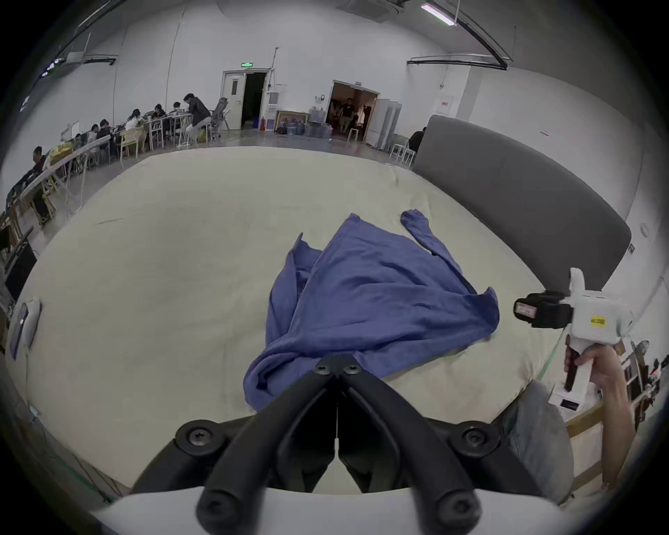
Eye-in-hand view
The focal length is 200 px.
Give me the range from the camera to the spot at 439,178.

112.4 centimetres

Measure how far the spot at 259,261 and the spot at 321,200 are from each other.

31.9 centimetres

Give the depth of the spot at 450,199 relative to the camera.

100.2 centimetres

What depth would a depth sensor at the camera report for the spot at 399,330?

22.3 centimetres

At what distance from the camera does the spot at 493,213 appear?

78.8 centimetres

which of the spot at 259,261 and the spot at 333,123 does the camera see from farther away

the spot at 333,123

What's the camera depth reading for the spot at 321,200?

57.4 centimetres

